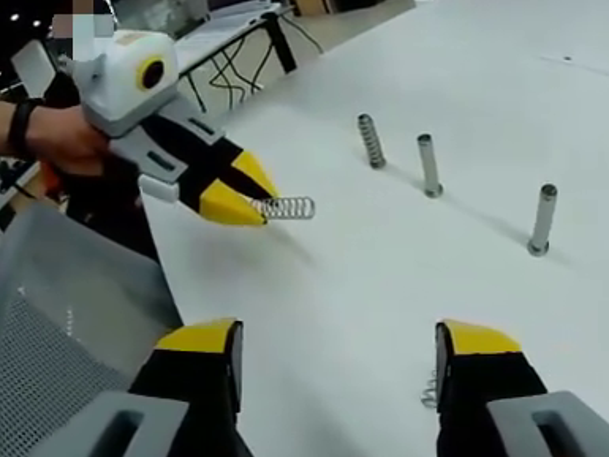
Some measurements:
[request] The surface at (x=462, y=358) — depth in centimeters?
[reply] Roughly 8.2 cm from the viewpoint.
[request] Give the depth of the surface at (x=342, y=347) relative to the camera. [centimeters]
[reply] Around 22.0 cm.
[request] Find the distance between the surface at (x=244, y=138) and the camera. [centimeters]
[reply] I'd estimate 50.3 cm.
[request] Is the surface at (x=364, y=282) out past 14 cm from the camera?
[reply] Yes
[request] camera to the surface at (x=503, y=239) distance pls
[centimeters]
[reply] The surface at (x=503, y=239) sits about 22.0 cm away.
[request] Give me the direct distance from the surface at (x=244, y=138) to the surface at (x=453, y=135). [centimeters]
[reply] roughly 31.4 cm
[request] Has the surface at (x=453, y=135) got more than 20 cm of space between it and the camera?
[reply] Yes
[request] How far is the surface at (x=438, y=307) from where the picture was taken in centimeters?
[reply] Depth: 21.0 cm.
